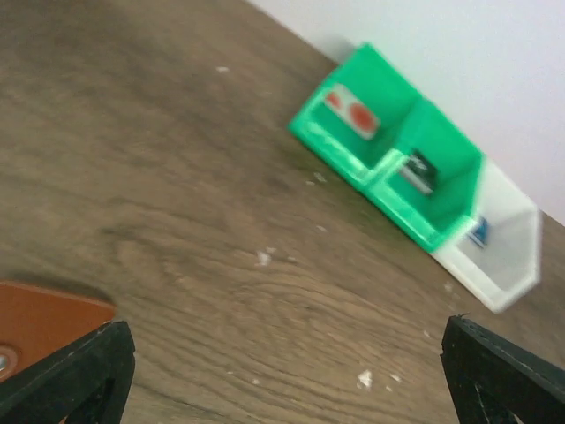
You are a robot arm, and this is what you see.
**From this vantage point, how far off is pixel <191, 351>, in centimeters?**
The depth of pixel <191, 351> is 28.9 cm.

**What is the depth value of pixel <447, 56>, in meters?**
Measured from the camera, pixel <447, 56> is 0.511 m away.

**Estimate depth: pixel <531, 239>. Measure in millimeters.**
Pixel <531, 239> sits 475 mm from the camera.

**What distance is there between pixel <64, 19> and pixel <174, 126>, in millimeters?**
The distance separating pixel <64, 19> and pixel <174, 126> is roughly 159 mm.

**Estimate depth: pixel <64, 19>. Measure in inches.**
Pixel <64, 19> is at a depth of 14.2 in.

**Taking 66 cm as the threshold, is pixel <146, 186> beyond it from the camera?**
No.

